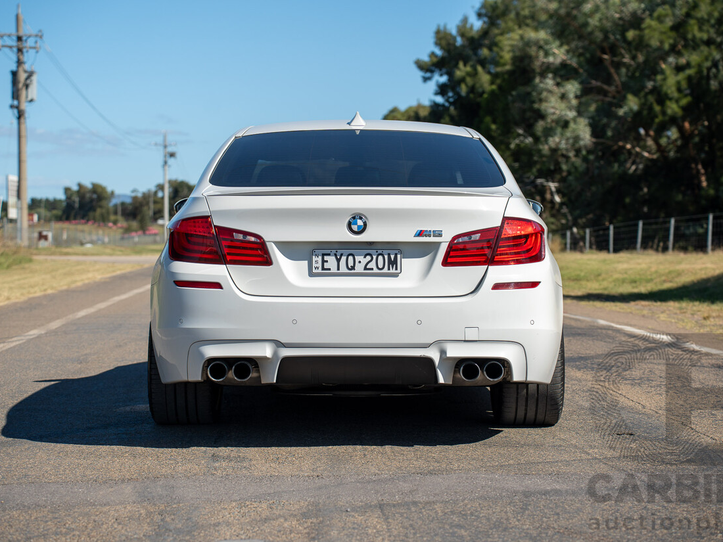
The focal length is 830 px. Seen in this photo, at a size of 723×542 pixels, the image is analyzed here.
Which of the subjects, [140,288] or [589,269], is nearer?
[140,288]

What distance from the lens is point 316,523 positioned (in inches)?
124

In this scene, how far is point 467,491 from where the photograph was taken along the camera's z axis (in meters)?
3.54

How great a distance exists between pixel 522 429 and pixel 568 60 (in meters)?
32.8

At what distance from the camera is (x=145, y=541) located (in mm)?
2976

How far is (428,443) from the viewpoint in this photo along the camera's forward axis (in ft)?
14.4

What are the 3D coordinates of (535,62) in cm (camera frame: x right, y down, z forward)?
(738, -887, 3537)

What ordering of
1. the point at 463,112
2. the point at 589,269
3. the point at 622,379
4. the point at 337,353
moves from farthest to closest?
the point at 463,112 → the point at 589,269 → the point at 622,379 → the point at 337,353

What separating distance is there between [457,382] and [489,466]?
42 centimetres

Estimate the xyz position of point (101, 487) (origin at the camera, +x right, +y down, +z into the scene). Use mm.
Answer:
(-1129, 939, 3630)

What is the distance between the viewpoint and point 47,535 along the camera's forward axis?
3039 mm

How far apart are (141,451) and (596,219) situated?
35444mm

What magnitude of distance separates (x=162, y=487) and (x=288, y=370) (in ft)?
2.61

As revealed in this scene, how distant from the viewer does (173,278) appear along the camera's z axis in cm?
408

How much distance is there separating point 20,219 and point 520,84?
78.4 feet

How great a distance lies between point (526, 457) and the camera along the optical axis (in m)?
4.08

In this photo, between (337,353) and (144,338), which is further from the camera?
(144,338)

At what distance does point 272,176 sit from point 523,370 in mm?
1644

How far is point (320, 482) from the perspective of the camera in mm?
3673

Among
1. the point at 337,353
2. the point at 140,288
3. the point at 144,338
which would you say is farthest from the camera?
the point at 140,288

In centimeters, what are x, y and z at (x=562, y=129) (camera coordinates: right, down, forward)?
(798, -564, 3312)

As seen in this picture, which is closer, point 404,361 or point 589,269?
point 404,361

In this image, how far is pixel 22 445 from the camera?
4.37m
